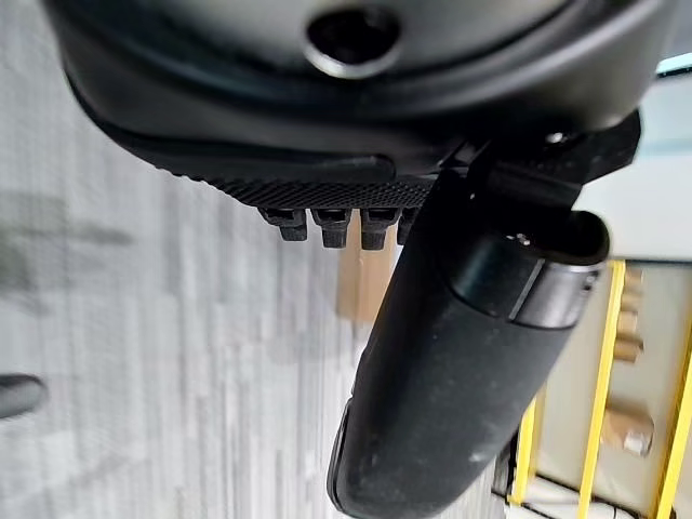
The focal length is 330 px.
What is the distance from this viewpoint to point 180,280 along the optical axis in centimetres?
64.4

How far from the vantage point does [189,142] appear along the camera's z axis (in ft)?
0.184

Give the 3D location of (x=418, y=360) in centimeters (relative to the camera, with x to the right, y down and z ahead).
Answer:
(1.1, 1.7, 6.5)

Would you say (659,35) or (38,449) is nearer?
(659,35)

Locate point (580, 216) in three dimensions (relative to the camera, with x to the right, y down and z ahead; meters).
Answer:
(0.040, -0.011, 0.061)

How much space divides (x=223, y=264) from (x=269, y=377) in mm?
334

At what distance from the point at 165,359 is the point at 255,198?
0.686 m

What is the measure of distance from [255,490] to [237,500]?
5.4 centimetres

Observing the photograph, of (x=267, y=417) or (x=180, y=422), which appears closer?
(x=180, y=422)

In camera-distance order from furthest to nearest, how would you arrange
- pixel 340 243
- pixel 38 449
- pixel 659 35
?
pixel 38 449, pixel 340 243, pixel 659 35

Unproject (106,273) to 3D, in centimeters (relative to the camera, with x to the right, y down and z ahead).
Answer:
(-43.0, -0.2, 54.5)

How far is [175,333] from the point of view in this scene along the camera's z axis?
0.651 meters

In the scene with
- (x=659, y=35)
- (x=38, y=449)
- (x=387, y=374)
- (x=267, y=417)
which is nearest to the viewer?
(x=659, y=35)

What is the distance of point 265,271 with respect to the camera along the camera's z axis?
0.803m

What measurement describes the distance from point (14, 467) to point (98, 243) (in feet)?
1.180

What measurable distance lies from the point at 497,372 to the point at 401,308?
22 millimetres

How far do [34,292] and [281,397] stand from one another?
0.589m

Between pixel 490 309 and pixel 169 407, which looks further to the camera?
pixel 169 407

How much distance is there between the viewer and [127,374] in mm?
588

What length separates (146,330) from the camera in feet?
1.991

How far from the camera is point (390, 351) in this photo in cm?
7.0

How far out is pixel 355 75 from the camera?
0.144 ft

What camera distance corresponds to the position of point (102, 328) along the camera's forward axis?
548 millimetres
